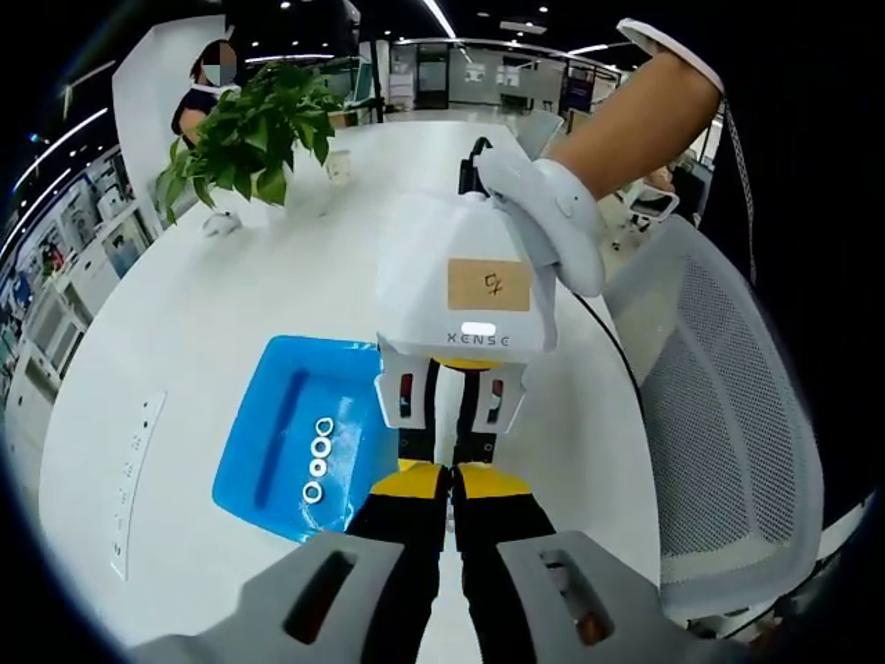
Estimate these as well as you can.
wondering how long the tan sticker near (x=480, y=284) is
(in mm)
Approximately 25 millimeters.
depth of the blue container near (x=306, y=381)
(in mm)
Approximately 268 millimeters.
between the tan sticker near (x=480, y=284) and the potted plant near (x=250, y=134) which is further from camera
The potted plant.
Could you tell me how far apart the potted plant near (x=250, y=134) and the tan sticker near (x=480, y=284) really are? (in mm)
Approximately 457 millimeters.
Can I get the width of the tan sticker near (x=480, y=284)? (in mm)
Approximately 15 millimeters.
